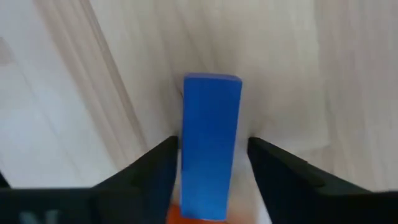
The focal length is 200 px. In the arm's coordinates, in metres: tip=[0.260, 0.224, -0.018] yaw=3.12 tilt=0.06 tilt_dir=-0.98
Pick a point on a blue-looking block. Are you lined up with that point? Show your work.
Blue-looking block: at (211, 106)
Spot straight below the gripper: (217, 144)
Gap right in the picture ~ -0.005 m
Gap up in the picture ~ 0.026 m
Picture right, in the arm's axes = (cos(yaw), sin(yaw)) = (cos(3.12), sin(3.12)) = (-1.000, 0.022)
Picture up, in the arm's axes = (-sin(yaw), cos(yaw)) = (-0.022, -1.000)
Move = gap right * picture right + gap up * picture up = -0.005 * (-1.000, 0.022) + 0.026 * (-0.022, -1.000) = (0.004, -0.026) m
Goal = tip + move = (0.260, 0.224) + (0.004, -0.026) = (0.264, 0.198) m
Length of the move = sqrt(0.004**2 + (-0.026)**2) = 0.026 m
Lined up (within 0.02 m)? 0.026 >= 0.02, so no
